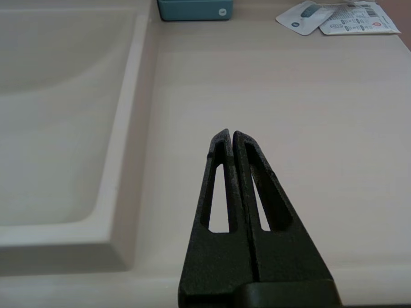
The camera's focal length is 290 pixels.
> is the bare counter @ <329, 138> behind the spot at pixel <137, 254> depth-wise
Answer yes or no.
yes
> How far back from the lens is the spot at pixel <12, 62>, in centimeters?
41.5 cm
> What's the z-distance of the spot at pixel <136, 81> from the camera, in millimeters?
300 mm
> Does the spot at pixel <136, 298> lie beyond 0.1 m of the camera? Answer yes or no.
yes
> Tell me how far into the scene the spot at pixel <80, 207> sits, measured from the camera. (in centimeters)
29.2 cm
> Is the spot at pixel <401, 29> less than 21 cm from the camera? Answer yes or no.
no
